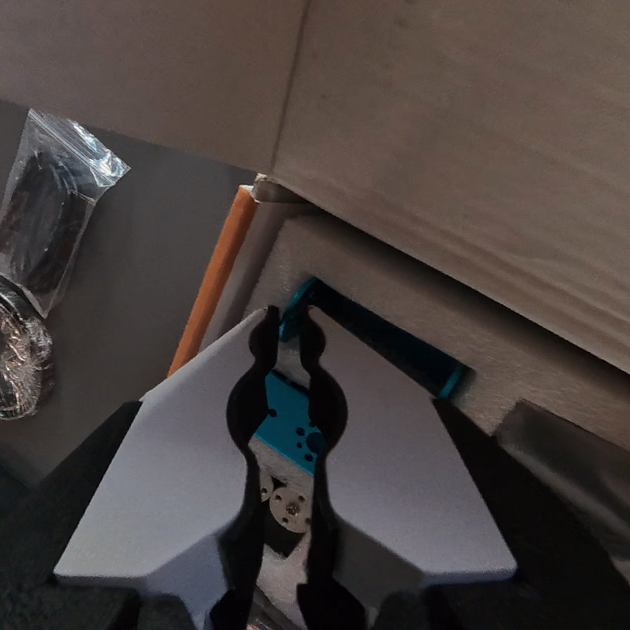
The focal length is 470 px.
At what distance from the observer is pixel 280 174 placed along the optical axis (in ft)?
0.429

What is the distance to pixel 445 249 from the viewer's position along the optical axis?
0.122 m

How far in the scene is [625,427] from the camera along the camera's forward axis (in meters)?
0.128

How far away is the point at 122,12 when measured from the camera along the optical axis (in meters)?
0.073

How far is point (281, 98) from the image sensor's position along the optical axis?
4.62 inches

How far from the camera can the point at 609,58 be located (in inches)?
3.49

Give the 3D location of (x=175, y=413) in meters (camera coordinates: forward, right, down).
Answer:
(0.089, -0.028, 0.019)

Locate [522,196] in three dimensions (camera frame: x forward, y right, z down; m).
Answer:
(0.107, 0.044, -0.025)

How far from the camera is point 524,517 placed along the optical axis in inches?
2.80

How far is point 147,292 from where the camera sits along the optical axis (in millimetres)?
258

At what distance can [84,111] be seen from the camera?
0.076 meters

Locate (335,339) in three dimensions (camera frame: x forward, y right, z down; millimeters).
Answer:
(114, 4, 6)
